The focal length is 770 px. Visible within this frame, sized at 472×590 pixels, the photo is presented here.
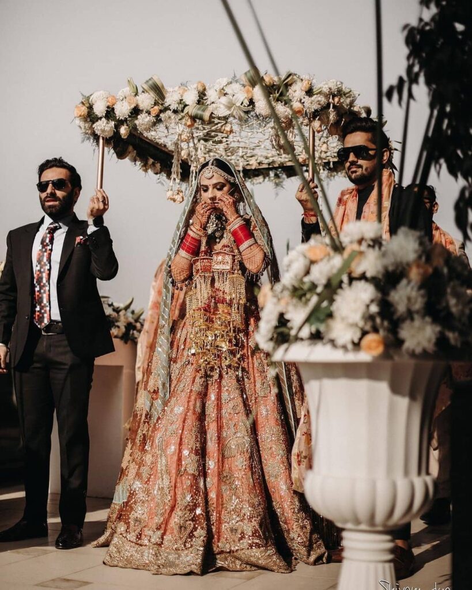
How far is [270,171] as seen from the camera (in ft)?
20.1

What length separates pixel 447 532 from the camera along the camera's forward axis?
4609 mm

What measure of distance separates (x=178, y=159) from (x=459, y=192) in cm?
314

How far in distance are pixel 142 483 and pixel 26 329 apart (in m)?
1.12

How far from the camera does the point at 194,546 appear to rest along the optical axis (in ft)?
11.8

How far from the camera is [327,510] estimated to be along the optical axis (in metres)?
2.15

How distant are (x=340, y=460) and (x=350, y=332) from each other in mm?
402

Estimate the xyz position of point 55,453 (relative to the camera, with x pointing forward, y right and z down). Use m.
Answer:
(5.78, -1.36, 1.19)

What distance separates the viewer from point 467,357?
215 centimetres

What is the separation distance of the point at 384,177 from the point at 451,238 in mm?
964

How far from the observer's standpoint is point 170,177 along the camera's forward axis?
5.81m

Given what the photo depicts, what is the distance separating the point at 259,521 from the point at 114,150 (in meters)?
2.58

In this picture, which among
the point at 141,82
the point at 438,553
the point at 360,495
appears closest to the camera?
the point at 360,495

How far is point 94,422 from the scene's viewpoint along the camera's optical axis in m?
5.97

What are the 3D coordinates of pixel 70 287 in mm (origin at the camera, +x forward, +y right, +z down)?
(4328, -931, -44)

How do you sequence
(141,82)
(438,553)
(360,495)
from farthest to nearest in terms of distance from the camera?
(141,82) → (438,553) → (360,495)

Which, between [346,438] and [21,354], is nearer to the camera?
[346,438]

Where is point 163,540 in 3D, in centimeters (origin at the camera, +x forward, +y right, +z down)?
(366, -34, 117)

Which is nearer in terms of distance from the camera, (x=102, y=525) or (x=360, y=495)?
(x=360, y=495)

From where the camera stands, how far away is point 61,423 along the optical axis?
14.1ft

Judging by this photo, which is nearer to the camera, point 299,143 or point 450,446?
point 450,446

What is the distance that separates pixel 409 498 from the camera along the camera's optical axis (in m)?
2.12

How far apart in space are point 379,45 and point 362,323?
2.41ft
